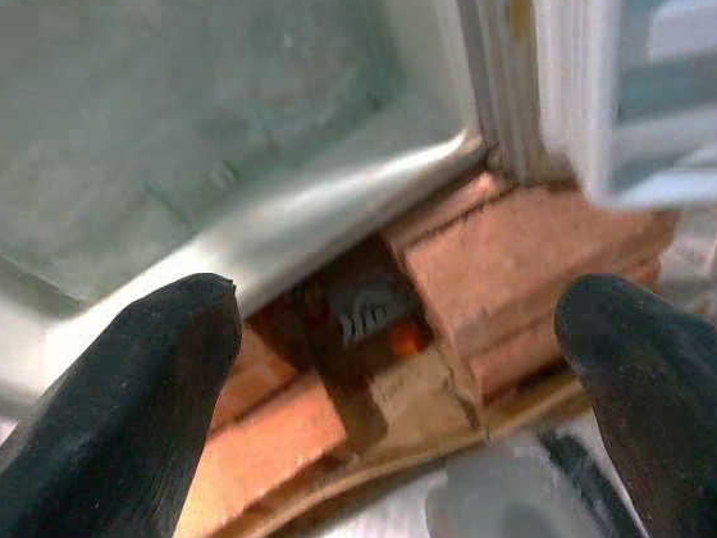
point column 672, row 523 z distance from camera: 3in
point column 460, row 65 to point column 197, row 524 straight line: 19in
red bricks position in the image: column 494, row 274
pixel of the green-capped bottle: Not in view
